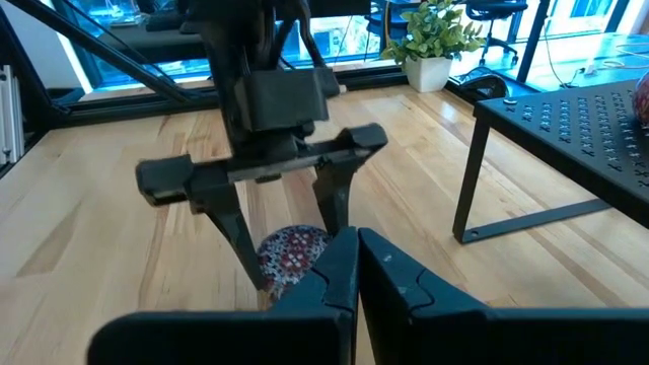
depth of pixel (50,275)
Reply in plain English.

About 30 cm from the camera.

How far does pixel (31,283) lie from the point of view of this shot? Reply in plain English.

Estimated at 29 cm.

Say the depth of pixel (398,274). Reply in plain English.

Close to 7 cm.

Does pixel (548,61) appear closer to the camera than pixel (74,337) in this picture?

No.

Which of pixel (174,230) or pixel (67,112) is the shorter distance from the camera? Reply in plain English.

Going with pixel (174,230).

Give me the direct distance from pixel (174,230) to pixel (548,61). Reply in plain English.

Roughly 412 cm.

